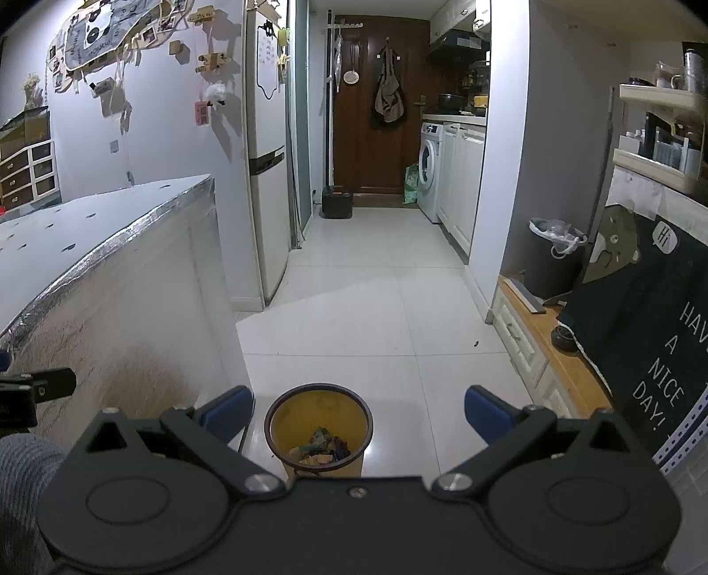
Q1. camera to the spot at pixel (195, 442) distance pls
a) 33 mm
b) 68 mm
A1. b

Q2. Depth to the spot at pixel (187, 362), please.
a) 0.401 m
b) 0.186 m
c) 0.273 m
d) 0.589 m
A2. d

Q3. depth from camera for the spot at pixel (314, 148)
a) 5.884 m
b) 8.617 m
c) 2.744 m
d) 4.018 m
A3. c

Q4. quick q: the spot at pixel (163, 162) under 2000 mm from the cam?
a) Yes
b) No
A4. a

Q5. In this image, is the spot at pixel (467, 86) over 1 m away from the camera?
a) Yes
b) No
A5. a

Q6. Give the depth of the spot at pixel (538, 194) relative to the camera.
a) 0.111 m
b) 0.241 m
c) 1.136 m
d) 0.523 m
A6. c

